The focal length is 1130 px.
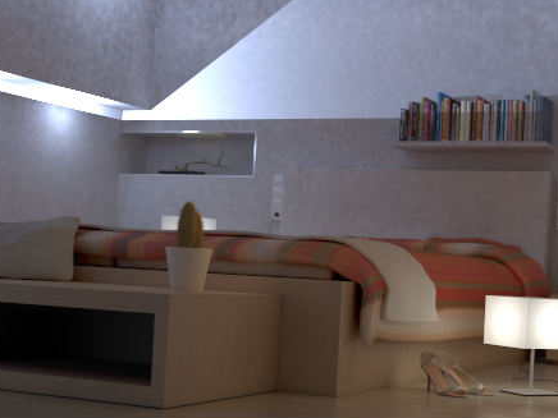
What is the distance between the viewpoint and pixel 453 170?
6.43 meters

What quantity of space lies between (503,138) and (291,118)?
144 centimetres

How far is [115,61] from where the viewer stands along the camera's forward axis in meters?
7.20

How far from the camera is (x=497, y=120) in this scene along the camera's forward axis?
6.24 meters

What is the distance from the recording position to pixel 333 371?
3491 millimetres

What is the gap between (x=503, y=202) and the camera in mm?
6278

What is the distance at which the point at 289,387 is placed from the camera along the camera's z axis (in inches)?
140

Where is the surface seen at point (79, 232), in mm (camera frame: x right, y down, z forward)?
(-725, 85, 4191)

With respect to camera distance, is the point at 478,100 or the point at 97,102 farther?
the point at 97,102

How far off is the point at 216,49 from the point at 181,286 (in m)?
4.09

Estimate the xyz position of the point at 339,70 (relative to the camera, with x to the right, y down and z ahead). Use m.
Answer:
(0.37, -0.84, 6.92)

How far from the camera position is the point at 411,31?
265 inches

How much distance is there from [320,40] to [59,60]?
1.56 metres

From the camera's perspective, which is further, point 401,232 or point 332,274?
point 401,232

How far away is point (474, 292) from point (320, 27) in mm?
2968

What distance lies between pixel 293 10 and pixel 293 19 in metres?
0.06

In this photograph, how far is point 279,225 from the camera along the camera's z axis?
7.04 metres

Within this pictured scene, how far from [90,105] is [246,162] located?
3.50 ft

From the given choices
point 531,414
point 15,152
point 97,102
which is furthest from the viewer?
point 97,102

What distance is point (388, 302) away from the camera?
12.0 ft

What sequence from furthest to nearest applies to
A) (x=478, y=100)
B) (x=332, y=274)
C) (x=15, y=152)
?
(x=15, y=152)
(x=478, y=100)
(x=332, y=274)

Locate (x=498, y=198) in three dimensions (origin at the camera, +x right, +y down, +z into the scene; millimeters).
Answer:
(1227, -58, 6295)

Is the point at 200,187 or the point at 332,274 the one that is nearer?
the point at 332,274
